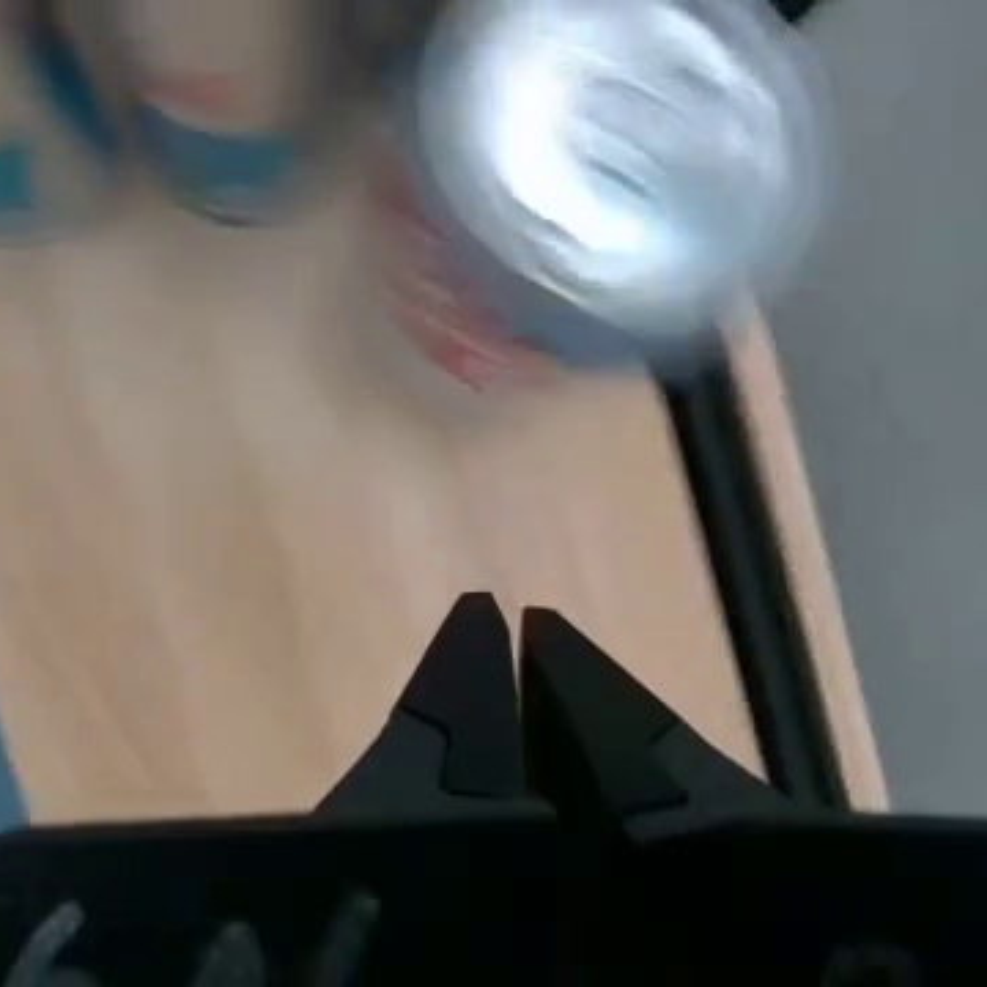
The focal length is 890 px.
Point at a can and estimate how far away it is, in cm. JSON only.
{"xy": [226, 83], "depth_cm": 14.9}
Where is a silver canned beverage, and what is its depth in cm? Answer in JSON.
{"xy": [664, 206], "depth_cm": 14.4}
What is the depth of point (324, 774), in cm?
23.7
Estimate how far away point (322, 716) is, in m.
0.238
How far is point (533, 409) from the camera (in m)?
0.250
